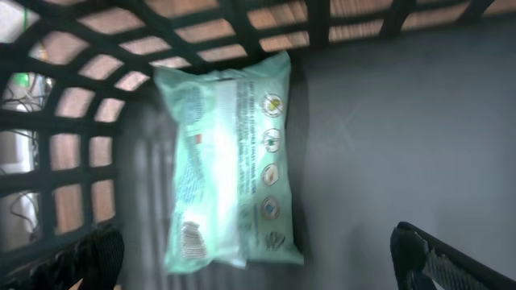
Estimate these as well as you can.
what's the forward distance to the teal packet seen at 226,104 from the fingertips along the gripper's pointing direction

~65 millimetres

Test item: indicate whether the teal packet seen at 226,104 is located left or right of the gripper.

left

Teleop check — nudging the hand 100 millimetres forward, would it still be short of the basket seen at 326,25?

no

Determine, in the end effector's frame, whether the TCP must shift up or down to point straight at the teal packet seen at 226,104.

up

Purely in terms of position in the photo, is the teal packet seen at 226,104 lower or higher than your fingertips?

higher

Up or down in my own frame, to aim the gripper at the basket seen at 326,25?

up

